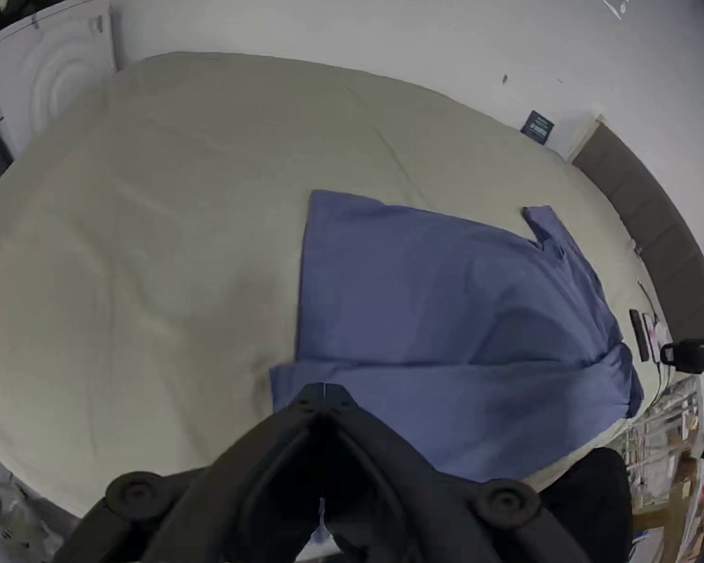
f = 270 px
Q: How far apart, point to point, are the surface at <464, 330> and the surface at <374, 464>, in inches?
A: 9.7 inches.
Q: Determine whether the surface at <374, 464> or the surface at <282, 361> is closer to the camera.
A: The surface at <374, 464>.
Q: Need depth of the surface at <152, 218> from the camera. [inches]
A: 9.7 inches.
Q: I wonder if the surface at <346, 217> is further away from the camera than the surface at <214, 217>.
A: Yes.
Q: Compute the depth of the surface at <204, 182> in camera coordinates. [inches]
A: 11.5 inches.
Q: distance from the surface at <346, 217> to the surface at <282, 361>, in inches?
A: 7.2 inches.
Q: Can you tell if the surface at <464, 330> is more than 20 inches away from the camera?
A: No.
